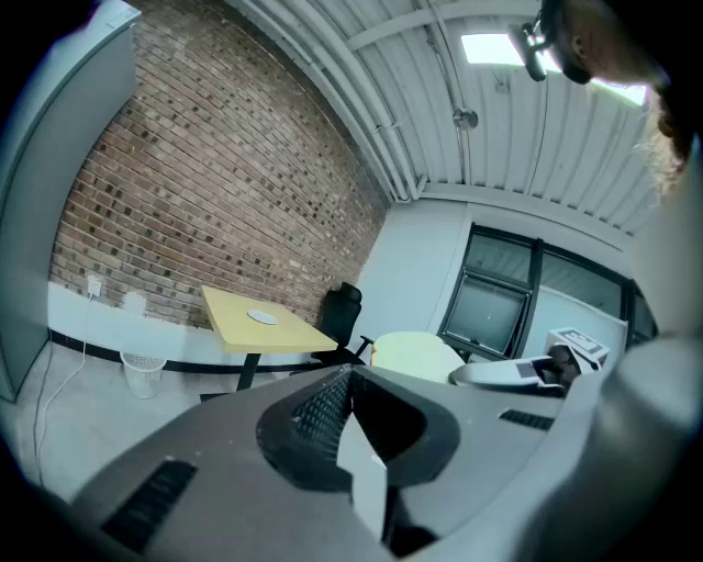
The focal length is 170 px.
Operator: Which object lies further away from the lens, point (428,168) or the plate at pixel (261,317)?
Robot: point (428,168)
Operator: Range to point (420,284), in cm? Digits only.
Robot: 188.0
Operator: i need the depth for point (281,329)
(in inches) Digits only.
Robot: 30.3
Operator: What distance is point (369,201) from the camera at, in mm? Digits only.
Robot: 2035
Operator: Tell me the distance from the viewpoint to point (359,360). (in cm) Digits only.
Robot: 180.6
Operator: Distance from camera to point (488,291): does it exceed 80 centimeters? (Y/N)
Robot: Y.
